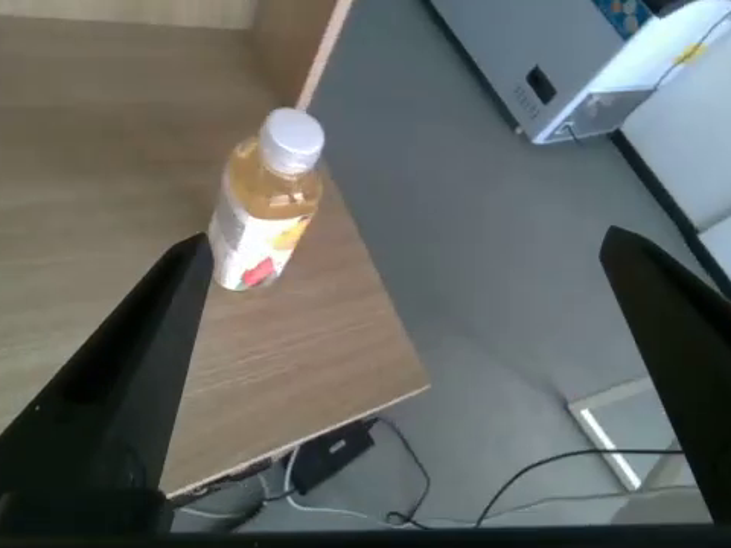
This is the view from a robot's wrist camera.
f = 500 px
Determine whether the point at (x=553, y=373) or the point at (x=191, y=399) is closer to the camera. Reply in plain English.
The point at (x=191, y=399) is nearer.
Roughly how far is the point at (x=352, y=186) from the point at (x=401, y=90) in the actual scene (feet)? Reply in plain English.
That's roughly 2.2 feet.
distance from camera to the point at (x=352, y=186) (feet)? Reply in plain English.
The depth is 5.6 feet.
